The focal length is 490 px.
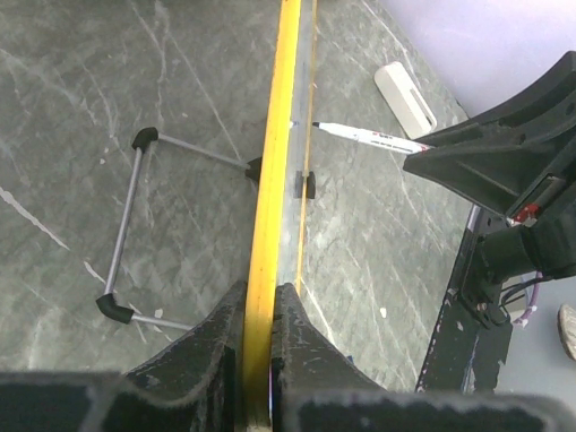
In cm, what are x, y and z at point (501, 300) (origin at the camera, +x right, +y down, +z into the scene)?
(27.7, 11.0, 62.9)

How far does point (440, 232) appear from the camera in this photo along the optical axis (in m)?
0.62

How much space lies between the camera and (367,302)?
0.49 m

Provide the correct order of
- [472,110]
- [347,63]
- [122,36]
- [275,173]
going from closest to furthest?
1. [275,173]
2. [122,36]
3. [347,63]
4. [472,110]

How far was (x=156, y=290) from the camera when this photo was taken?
0.35 metres

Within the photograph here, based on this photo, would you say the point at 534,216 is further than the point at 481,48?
No

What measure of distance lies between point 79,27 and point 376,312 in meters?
0.37

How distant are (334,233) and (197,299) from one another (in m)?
0.17

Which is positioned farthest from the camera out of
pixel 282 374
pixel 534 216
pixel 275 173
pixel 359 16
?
pixel 359 16

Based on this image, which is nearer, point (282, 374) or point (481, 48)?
point (282, 374)

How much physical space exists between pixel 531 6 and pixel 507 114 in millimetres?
480

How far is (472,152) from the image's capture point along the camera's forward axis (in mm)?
324

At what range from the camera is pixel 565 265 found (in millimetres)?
529

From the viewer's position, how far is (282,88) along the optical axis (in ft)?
0.45

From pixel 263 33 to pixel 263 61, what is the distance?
3.7cm

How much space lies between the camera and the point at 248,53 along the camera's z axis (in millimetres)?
507

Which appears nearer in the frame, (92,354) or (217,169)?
(92,354)

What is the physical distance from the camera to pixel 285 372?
8.2 centimetres

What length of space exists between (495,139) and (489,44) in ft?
1.70

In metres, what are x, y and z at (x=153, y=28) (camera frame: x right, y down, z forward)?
(-0.120, -0.167, 0.440)

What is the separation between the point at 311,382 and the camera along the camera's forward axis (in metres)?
0.08

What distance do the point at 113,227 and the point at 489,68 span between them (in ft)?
2.16

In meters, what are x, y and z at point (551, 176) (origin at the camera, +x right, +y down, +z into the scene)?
(0.165, -0.024, 0.306)
